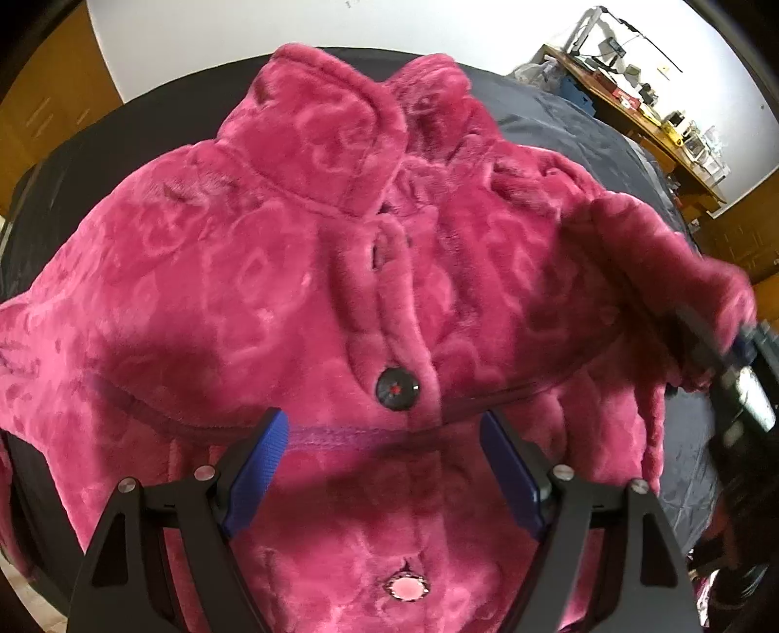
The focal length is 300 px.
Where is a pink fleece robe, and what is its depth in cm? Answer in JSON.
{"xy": [355, 227], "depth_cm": 15.0}
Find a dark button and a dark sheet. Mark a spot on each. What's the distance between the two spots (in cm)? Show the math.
Dark button: pixel (396, 385), depth ~ 13.0 cm
Dark sheet: pixel (185, 110), depth ~ 21.3 cm
Difference across the image ~ 35.6 cm
Depth difference = 21.3 - 13.0 = 8.3 cm
Straight-line distance = sqrt(difference across the image**2 + depth difference**2) = sqrt(35.6**2 + 8.3**2) = 36.6 cm
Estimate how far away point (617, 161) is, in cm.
26.0
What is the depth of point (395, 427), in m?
0.125
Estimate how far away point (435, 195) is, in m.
0.168
